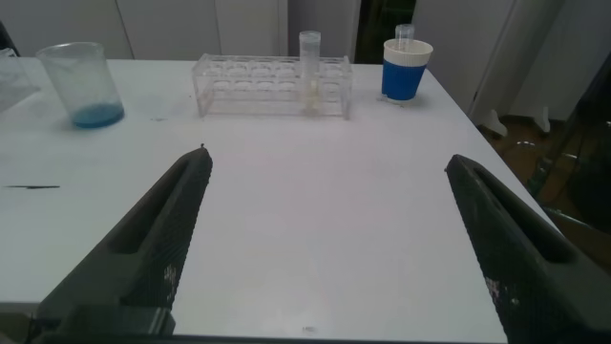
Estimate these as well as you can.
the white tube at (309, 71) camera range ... 0.47 meters.
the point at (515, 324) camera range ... 0.08 meters.
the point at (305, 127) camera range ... 0.47 meters.
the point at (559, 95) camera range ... 1.74 meters.
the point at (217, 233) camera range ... 0.31 meters.
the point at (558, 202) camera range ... 1.34 meters.
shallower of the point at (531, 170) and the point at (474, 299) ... The point at (474, 299).
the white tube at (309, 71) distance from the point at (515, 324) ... 0.44 meters.
